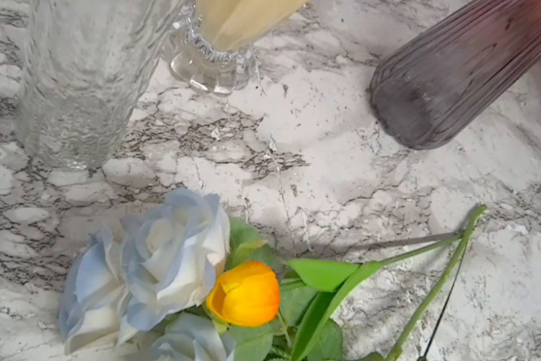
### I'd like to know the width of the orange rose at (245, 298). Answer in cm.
approximately 3.6 centimetres

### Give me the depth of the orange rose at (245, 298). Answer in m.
approximately 0.252 metres

